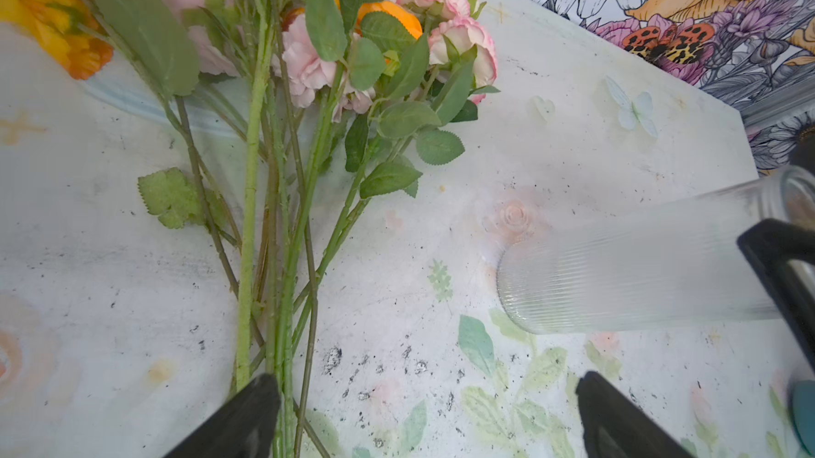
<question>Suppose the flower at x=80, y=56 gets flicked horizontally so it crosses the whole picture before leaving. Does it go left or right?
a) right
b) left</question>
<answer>a)</answer>
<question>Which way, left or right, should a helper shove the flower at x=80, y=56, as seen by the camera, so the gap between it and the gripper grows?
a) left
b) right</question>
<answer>a)</answer>
